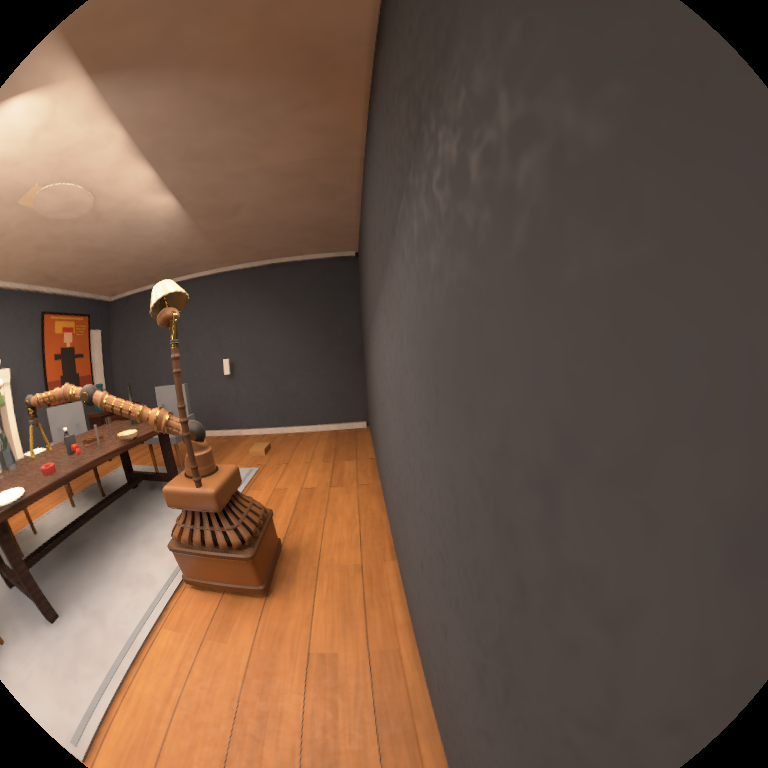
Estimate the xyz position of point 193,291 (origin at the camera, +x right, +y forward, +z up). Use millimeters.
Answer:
(-3303, 4149, 1604)

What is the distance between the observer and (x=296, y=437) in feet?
14.167

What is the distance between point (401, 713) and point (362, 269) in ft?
12.072

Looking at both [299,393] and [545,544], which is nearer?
[545,544]

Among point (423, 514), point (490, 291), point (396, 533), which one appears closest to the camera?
point (490, 291)

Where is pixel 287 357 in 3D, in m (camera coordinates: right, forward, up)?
(-1.541, 4.484, 0.423)

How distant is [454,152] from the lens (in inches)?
11.92

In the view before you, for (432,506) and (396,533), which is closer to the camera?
(432,506)

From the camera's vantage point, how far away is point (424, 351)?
2.012 ft

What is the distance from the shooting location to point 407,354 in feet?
2.679

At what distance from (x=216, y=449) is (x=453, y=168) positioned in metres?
4.492

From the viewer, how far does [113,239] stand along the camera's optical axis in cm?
198.9

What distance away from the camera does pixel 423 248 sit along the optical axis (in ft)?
1.749

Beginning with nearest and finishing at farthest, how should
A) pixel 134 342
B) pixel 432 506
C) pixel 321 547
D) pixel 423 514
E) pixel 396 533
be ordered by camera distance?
pixel 432 506, pixel 423 514, pixel 396 533, pixel 321 547, pixel 134 342

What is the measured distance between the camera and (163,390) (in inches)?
117.26

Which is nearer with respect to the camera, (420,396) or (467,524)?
(467,524)

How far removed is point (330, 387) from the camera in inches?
181.77

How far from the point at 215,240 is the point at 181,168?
1.681 meters

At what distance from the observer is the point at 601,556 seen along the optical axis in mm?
132

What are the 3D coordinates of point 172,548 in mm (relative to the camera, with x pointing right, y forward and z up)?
(-1177, 1143, -915)

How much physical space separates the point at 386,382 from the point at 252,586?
1.360 meters

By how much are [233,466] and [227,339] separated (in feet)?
11.681

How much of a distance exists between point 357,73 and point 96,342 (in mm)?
5889
